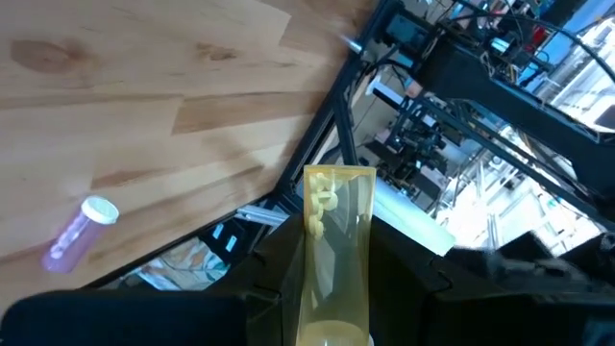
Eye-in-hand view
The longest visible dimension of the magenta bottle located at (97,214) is 0.080 m.
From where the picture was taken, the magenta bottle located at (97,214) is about 0.243 m away.
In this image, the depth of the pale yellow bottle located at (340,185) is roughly 0.096 m.
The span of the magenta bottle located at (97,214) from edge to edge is 0.024 m.
